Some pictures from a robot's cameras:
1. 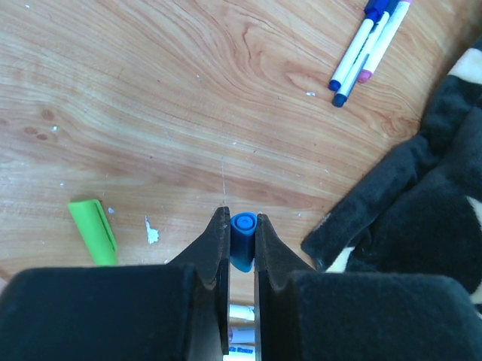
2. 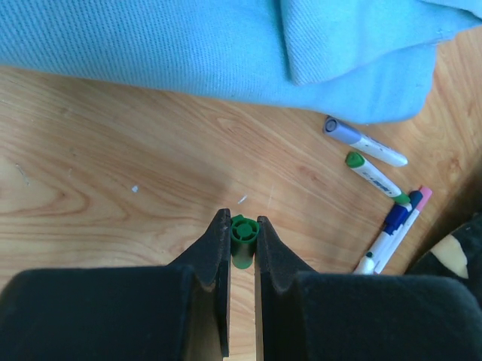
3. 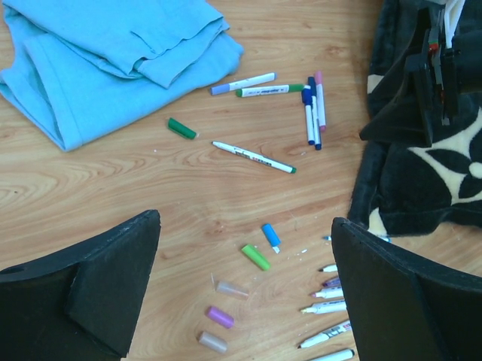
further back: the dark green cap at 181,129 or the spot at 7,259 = dark green cap at 181,129
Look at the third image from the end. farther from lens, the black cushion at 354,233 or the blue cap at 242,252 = black cushion
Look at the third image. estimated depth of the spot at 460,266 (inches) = 18.8
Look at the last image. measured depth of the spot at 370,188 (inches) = 17.7
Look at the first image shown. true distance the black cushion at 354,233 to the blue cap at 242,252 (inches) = 6.0
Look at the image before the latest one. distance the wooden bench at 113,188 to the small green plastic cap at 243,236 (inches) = 2.4
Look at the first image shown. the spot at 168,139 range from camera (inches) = 7.0
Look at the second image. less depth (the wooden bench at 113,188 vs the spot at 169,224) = wooden bench at 113,188
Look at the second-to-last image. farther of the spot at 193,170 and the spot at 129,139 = spot at 193,170
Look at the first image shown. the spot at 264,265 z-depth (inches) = 3.3
